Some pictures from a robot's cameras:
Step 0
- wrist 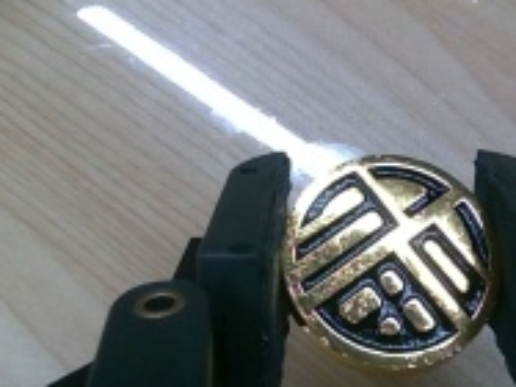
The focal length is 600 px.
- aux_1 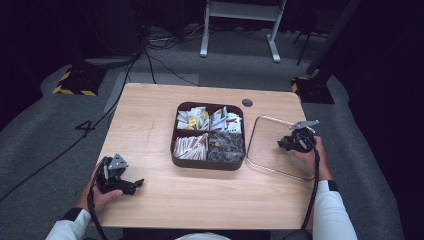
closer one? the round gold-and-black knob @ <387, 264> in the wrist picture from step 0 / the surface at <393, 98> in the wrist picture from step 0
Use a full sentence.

Of the two, the round gold-and-black knob @ <387, 264> in the wrist picture from step 0 and the surface at <393, 98> in the wrist picture from step 0, the one nearest the camera is the round gold-and-black knob @ <387, 264> in the wrist picture from step 0.

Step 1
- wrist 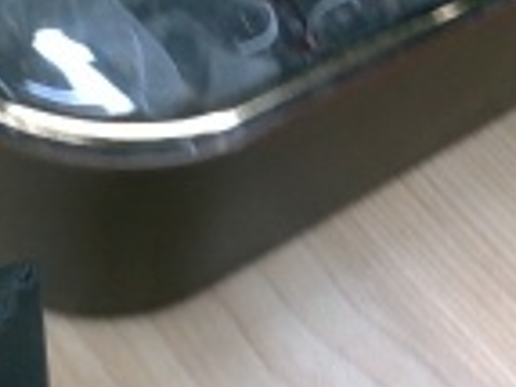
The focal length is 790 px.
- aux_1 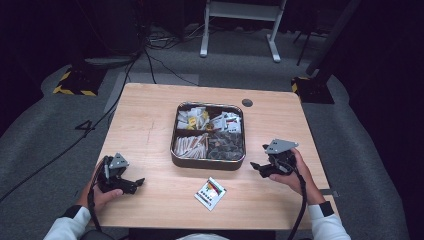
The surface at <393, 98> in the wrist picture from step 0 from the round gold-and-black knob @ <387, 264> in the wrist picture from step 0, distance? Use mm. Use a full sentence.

The actual distance between the surface at <393, 98> in the wrist picture from step 0 and the round gold-and-black knob @ <387, 264> in the wrist picture from step 0 is close to 74 mm.

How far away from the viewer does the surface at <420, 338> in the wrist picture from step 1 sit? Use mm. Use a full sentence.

The surface at <420, 338> in the wrist picture from step 1 sits 190 mm from the camera.

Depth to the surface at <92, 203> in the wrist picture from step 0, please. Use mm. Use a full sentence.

The surface at <92, 203> in the wrist picture from step 0 appears at a camera distance of 137 mm.

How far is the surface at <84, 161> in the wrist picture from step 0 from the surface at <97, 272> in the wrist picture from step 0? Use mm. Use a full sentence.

The real-world distance between the surface at <84, 161> in the wrist picture from step 0 and the surface at <97, 272> in the wrist picture from step 0 is approximately 25 mm.

